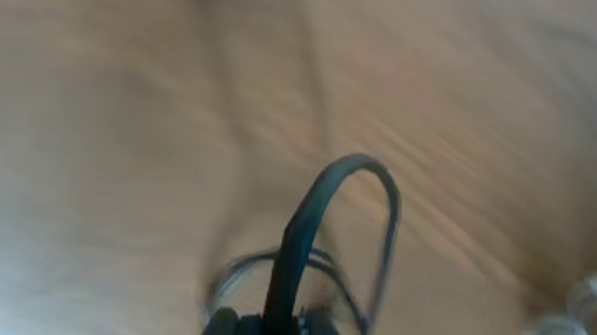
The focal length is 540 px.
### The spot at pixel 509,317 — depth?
around 20.4 inches

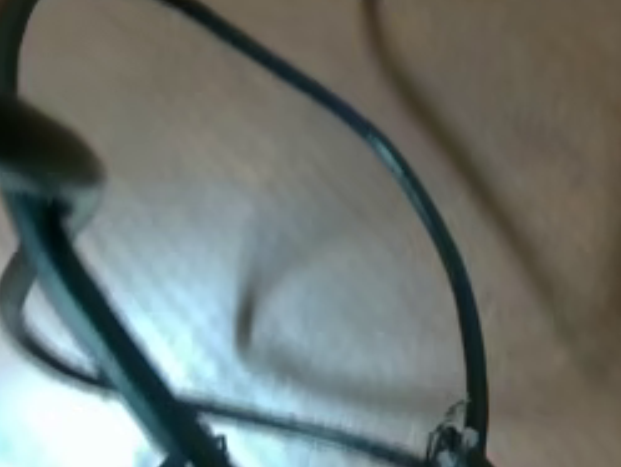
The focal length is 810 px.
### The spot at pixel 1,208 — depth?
around 9.4 inches

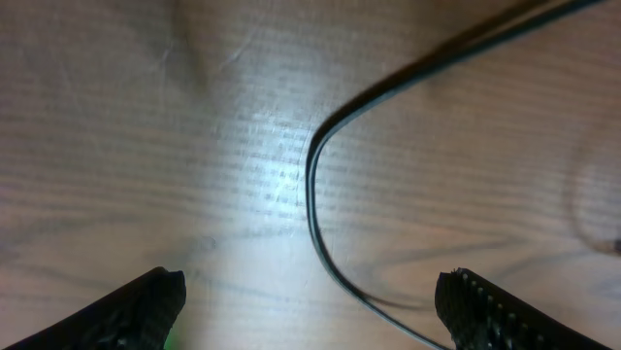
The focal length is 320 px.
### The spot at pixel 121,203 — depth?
around 5.8 inches

